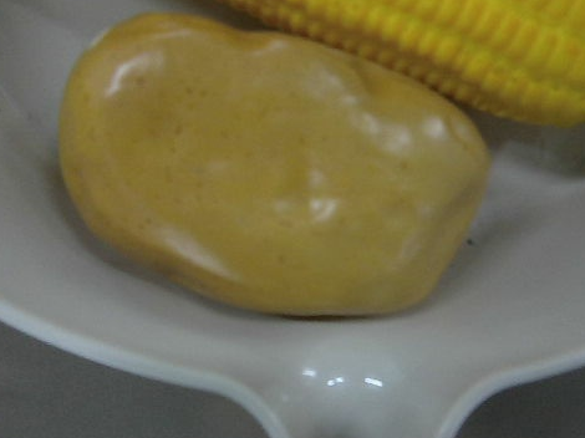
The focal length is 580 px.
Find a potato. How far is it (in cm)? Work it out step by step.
Location: (286, 176)
Endpoints: (64, 100), (462, 241)
Apparent span = sqrt((462 - 64)**2 + (241 - 100)**2) = 422 px
Physical span ~ 8.9 cm
Depth = focal length * physical span / apparent span = 580 * 8.9 / 422 = 12.2 cm
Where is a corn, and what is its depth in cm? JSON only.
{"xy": [528, 35], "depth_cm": 11.2}
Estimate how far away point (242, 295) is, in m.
0.120
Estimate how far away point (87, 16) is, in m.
0.146
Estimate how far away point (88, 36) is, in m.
0.147
